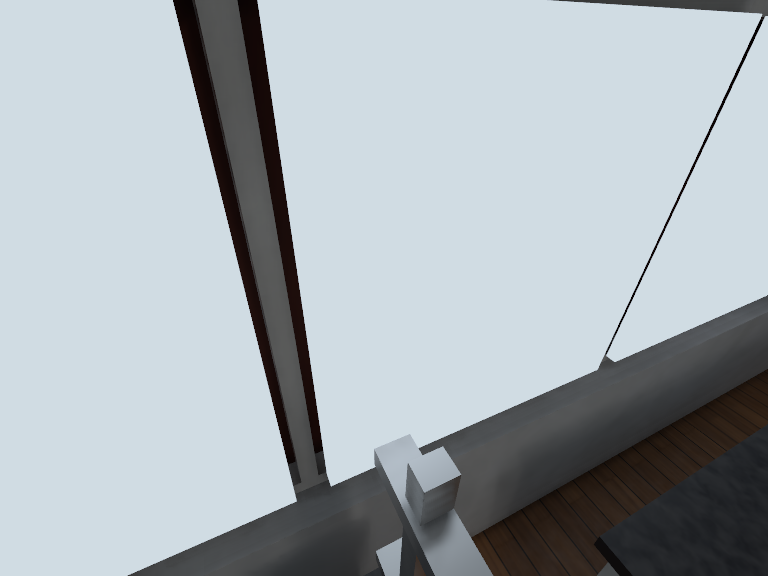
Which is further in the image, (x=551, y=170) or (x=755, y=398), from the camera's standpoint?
(x=755, y=398)

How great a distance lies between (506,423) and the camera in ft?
4.464

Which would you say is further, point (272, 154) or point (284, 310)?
point (284, 310)

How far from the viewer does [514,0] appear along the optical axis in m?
0.575

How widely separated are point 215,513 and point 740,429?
2.964 metres

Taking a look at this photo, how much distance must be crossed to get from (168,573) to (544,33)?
4.915 ft

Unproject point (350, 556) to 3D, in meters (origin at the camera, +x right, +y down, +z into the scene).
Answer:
(-0.118, 0.946, 1.293)

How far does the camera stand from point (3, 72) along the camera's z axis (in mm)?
387

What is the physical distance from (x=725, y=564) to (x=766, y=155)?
3.922ft

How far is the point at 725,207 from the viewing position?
1.215m

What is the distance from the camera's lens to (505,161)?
0.730 meters

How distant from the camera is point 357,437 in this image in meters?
0.996

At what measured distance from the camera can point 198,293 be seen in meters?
0.601

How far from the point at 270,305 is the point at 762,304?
2614mm

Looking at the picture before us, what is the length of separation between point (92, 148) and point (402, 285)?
1.783 ft

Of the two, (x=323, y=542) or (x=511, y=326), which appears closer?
(x=511, y=326)

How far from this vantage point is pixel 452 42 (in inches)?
22.36

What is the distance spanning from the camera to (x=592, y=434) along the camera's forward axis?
5.720 ft

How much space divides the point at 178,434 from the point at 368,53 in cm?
76.6

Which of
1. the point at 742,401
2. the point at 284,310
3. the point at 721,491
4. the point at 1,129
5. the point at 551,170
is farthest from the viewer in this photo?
the point at 742,401

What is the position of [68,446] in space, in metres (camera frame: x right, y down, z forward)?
(-0.552, 0.277, 0.642)

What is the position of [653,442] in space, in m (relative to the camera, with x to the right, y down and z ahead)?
(1.606, 0.921, 2.187)

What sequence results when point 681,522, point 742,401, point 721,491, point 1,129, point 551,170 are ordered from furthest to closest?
point 742,401, point 721,491, point 681,522, point 551,170, point 1,129
